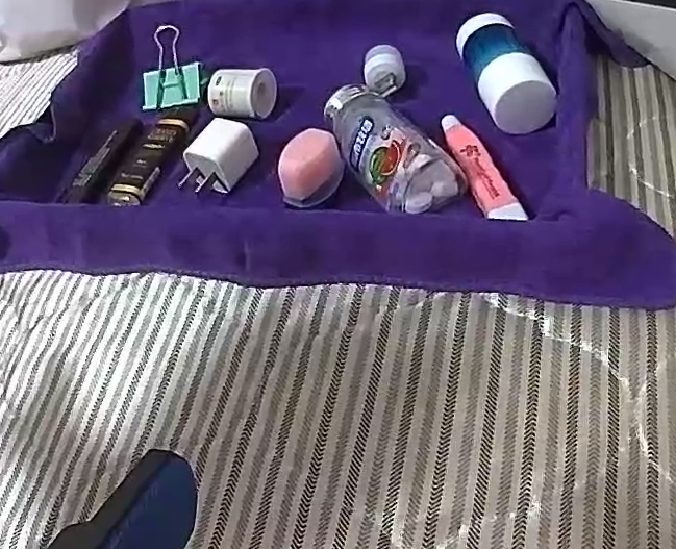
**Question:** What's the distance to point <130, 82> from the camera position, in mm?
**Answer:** roughly 430 mm

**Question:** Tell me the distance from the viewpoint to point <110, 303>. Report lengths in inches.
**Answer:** roughly 12.4 in

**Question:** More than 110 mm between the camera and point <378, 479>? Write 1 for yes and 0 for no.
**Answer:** 1

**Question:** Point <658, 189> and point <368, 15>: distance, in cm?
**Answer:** roughly 21.9 cm

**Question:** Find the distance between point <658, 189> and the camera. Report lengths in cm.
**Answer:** roughly 28.8 cm

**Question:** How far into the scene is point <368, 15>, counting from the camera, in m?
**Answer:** roughly 0.395 m

